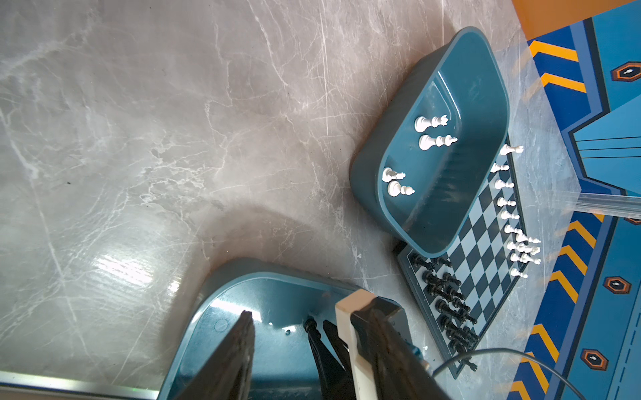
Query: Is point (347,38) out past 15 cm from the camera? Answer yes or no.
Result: yes
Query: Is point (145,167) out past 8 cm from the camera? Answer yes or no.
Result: yes
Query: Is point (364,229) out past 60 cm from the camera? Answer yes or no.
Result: no
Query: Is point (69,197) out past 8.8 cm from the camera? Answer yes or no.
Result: yes
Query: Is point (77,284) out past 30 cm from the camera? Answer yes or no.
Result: no
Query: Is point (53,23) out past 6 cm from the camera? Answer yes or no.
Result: yes
